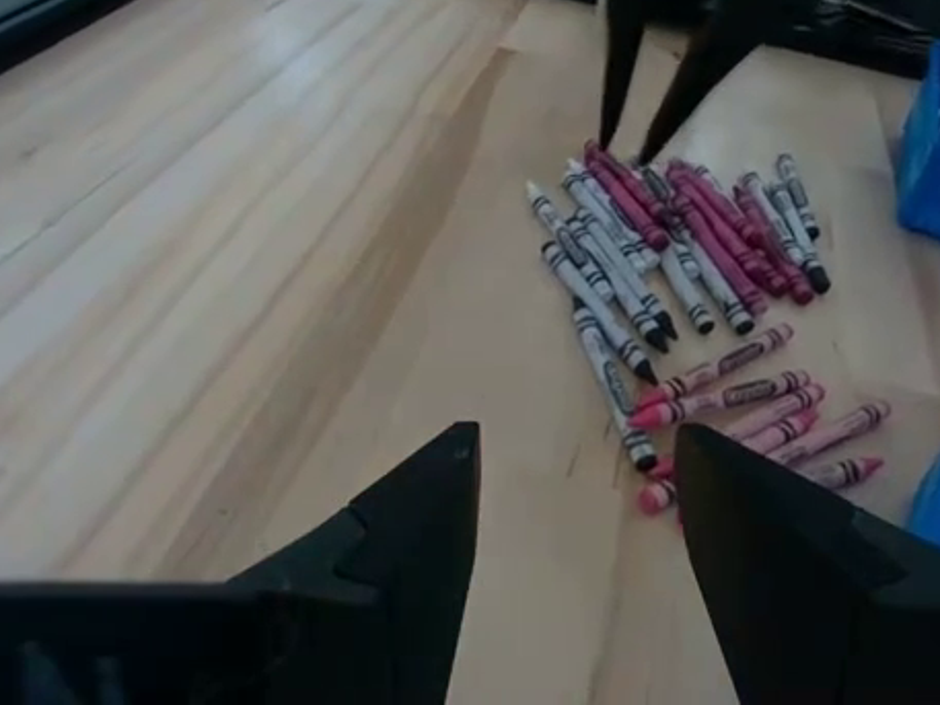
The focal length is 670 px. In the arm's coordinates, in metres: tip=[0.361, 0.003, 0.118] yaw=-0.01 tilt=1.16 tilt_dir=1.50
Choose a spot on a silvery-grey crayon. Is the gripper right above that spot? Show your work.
Silvery-grey crayon: pixel (638, 447)
Spot straight below the gripper: below the picture
Error right in the picture: about 0.048 m
Error up in the picture: about 0.089 m
Picture right, in the arm's axes = (cos(yaw), sin(yaw)) = (cos(-0.01), sin(-0.01)) = (1.000, -0.010)
Picture up, in the arm's axes = (-sin(yaw), cos(yaw)) = (0.010, 1.000)
Move = error right * picture right + error up * picture up = 0.048 * (1.000, -0.010) + 0.089 * (0.010, 1.000) = (0.049, 0.089) m
Goal = tip + move = (0.361, 0.003) + (0.049, 0.089) = (0.410, 0.092) m
Length of the move = sqrt(0.049^2 + 0.089^2) = 0.102 m
Lined up (within 0.02 m)? 0.102 >= 0.02, so no
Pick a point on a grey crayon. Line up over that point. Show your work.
Grey crayon: pixel (539, 200)
Spot straight below the gripper: below the picture
Error right in the picture: about 0.012 m
Error up in the picture: about 0.236 m
Picture right, in the arm's axes = (cos(yaw), sin(yaw)) = (cos(-0.01), sin(-0.01)) = (1.000, -0.010)
Picture up, in the arm's axes = (-sin(yaw), cos(yaw)) = (0.010, 1.000)
Move = error right * picture right + error up * picture up = 0.012 * (1.000, -0.010) + 0.236 * (0.010, 1.000) = (0.014, 0.236) m
Goal = tip + move = (0.361, 0.003) + (0.014, 0.236) = (0.375, 0.239) m
Length of the move = sqrt(0.014^2 + 0.236^2) = 0.236 m
Lined up before the move (within 0.02 m)? 0.236 >= 0.02, so no
